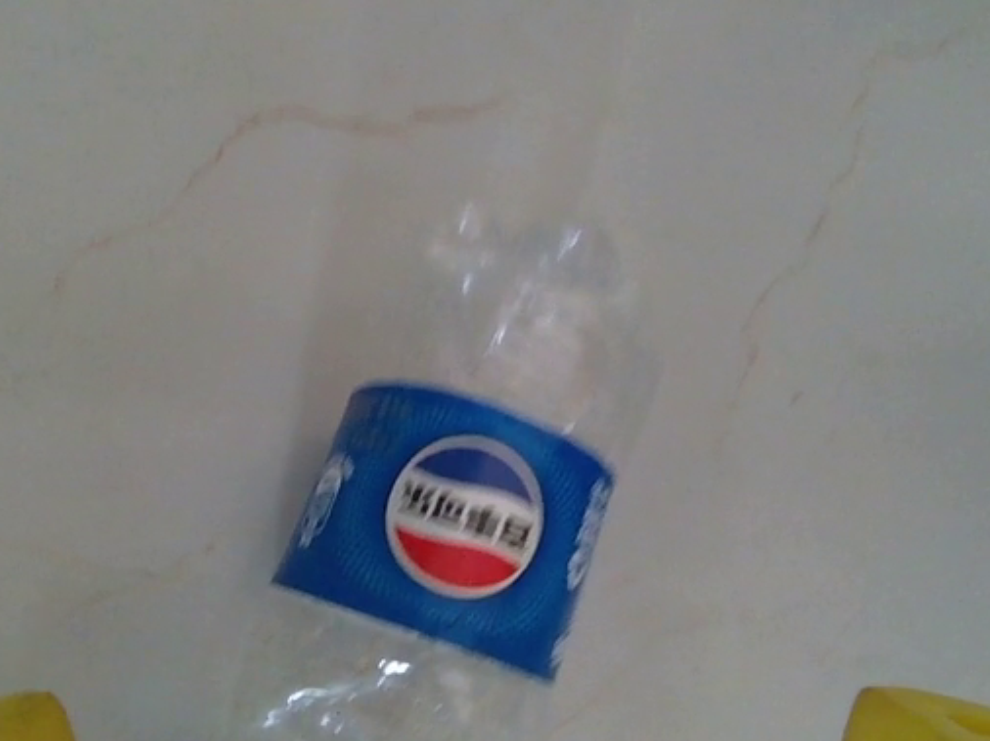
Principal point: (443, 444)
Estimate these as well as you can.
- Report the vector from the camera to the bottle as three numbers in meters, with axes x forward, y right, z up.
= (0.120, -0.007, -0.035)
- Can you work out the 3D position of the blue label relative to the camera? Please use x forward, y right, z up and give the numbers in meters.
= (0.127, 0.002, -0.012)
